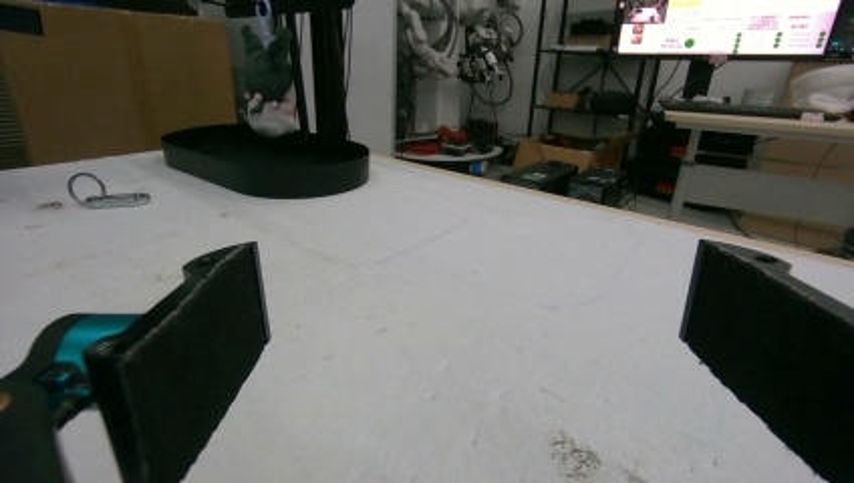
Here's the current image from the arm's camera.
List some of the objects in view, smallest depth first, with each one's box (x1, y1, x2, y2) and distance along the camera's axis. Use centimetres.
wooden desk: [0, 153, 854, 483], 23.6 cm
grey plush toy: [242, 26, 296, 137], 51.1 cm
black oval tray: [161, 125, 369, 199], 56.6 cm
black keyboard: [659, 99, 840, 121], 125.4 cm
computer monitor: [612, 0, 844, 60], 142.7 cm
wooden desk: [665, 111, 854, 227], 154.0 cm
cardboard box: [0, 0, 236, 165], 158.1 cm
cardboard box: [514, 133, 636, 171], 240.2 cm
cardboard box: [566, 34, 612, 50], 273.8 cm
cardboard box: [546, 93, 584, 109], 292.4 cm

